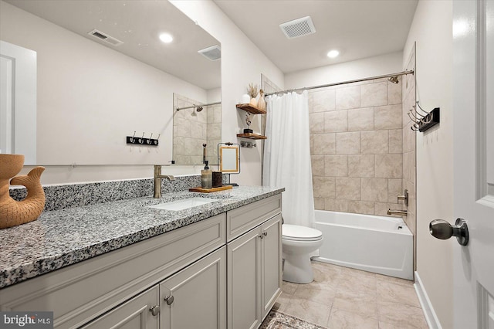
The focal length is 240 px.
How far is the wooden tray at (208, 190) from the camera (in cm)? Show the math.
Edge pixels: (189, 191), (232, 187)
True span ~ 31.2 cm
Span in pixels = sqrt((232 - 189)**2 + (191 - 187)**2) = 43 px
Distance = focal length * true span / span in pixels = 240 * 31.2 / 43 = 174.1 cm
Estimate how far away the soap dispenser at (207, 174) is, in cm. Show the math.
Edge pixels: (206, 160), (206, 189)
True span ~ 21.1 cm
Span in pixels = 189 - 160 = 29 px
Distance = focal length * true span / span in pixels = 240 * 21.1 / 29 = 174.6 cm
